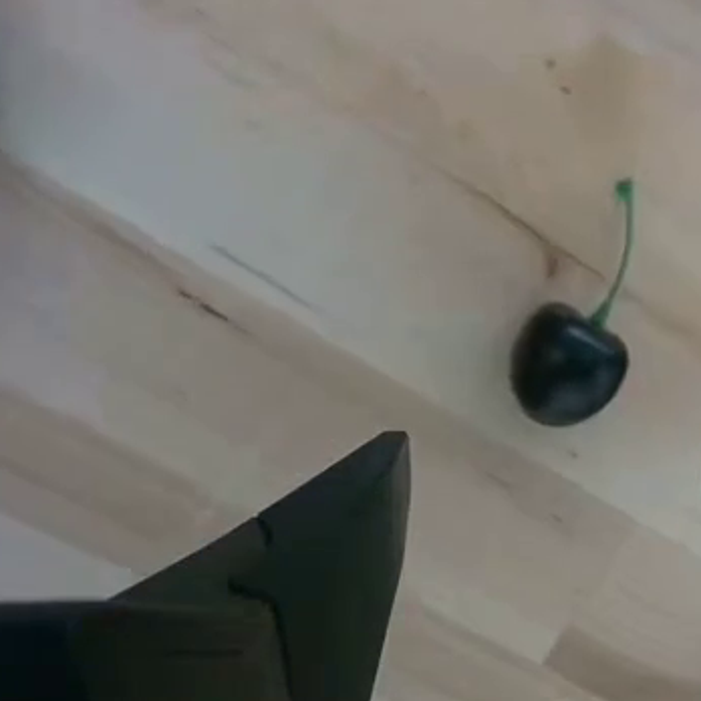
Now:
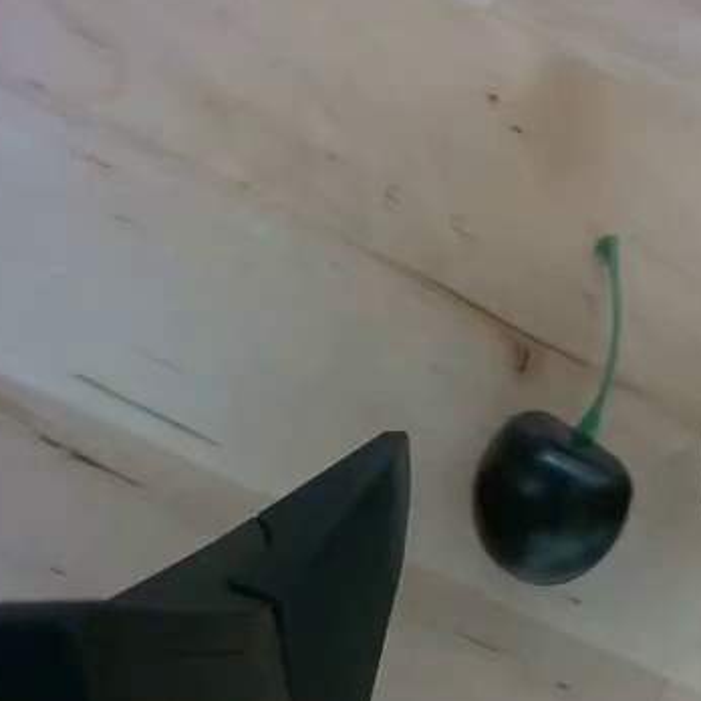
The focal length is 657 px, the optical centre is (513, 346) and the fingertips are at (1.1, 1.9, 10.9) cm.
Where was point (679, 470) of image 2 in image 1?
[661, 362]
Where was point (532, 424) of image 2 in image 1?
[559, 309]
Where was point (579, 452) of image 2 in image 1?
[593, 329]
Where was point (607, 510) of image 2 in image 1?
[609, 373]
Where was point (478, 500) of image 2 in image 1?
[513, 362]
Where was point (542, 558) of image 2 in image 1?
[558, 405]
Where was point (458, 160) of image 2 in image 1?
[519, 108]
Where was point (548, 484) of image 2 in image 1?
[567, 352]
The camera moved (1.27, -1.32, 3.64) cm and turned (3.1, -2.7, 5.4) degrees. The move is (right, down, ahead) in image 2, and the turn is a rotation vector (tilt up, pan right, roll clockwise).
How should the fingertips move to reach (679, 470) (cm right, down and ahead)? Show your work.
In image 1: (661, 362)
Lens distortion: small
Corrected for the turn = (661, 362) rotated by (-3.1, 2.7, -5.4) degrees = (697, 382)
Shift in y = 382 - 470 = -88 px
Pixels from centre = 382 - 346 = 36 px
Depth = (focal length · move down - pixels from centre · move ahead) / shift = (657 · (-1.32) - 36 · 3.64) / (-88) = (-867.24 - 131.04) / (-88) = -998.28 / (-88) = 11.3 cm
Right of the camera = (x - centre x) · depth / focal length = (679 - 513) · 11.3 / 657 = 2.9 cm
Down from the camera = (y - centre y) · depth / focal length = (470 - 346) · 11.3 / 657 = 2.1 cm
From the fingertips = (right, down, depth) - fingertips = (2.9, 2.1, 11.3) - (1.1, 1.9, 10.9) = (1.8, 0.2, 0.4) cm
Would closing now pinch that exact spot? yes
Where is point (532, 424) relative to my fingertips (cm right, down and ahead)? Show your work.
In image 1: (559, 309)
Lens distortion: small
Corrected for the turn = (559, 309) rotated by (-3.1, 2.7, -5.4) degrees = (588, 339)
Shift in y = 339 - 424 = -85 px
Pixels from centre = 339 - 346 = -7 px
Depth = (focal length · move down - pixels from centre · move ahead) / shift = (657 · (-1.32) - (-7) · 3.64) / (-85) = (-867.24 - (-25.48)) / (-85) = -841.76 / (-85) = 9.9 cm
Right of the camera = (x - centre x) · depth / focal length = (532 - 513) · 9.9 / 657 = 0.3 cm
Down from the camera = (y - centre y) · depth / focal length = (424 - 346) · 9.9 / 657 = 1.2 cm
From the fingertips = (right, down, depth) - fingertips = (0.3, 1.2, 9.9) - (1.1, 1.9, 10.9) = (-0.8, -0.7, -1.0) cm
Would closing now pinch that exact spot? yes
